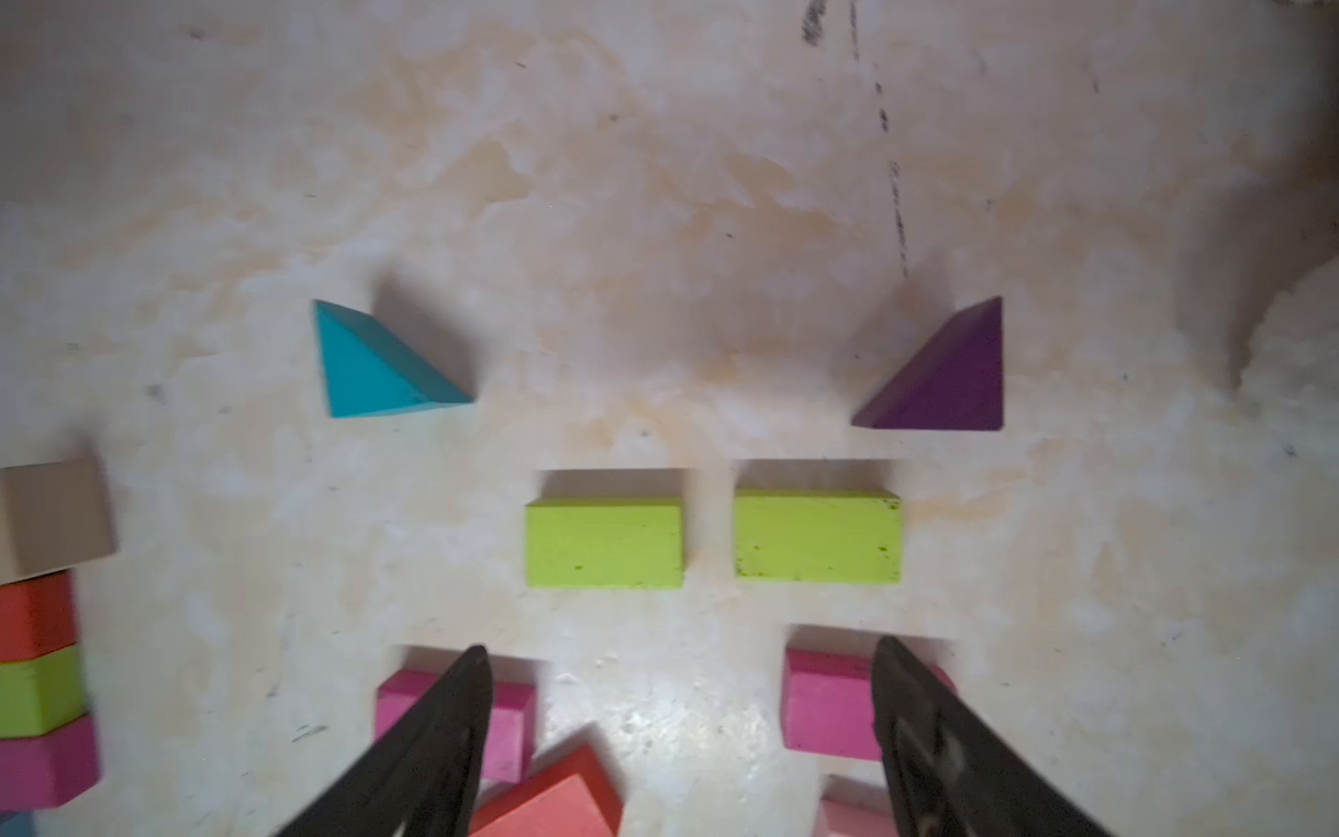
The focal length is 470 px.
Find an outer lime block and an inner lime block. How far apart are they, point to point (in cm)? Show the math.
Outer lime block: pixel (817, 537), depth ≈ 17.1 cm
Inner lime block: pixel (605, 543), depth ≈ 17.6 cm
Offset across the image ≈ 7.8 cm
Depth offset = 17.6 - 17.1 = 0.5 cm
Total distance = √(offset across the image² + depth offset²) = √(7.8² + 0.5²) = 7.8 cm
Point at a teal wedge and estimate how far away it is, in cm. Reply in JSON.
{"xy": [377, 365], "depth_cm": 16.8}
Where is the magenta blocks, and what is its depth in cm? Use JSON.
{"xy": [826, 699], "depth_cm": 17.0}
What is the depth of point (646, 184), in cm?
19.1
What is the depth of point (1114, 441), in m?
0.178
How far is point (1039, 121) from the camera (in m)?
0.180
